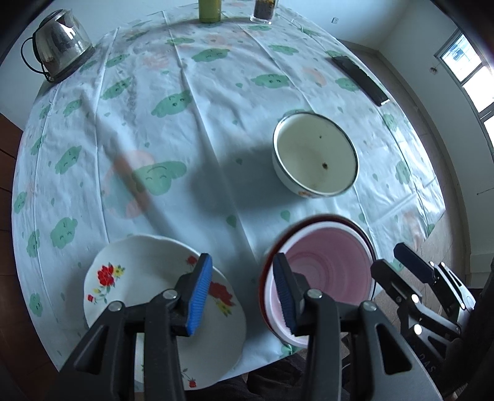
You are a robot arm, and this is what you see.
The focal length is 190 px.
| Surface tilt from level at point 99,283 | 33° |
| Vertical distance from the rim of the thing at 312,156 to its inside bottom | 4.5 centimeters |
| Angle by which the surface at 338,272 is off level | 56° |
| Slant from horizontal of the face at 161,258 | 37° |
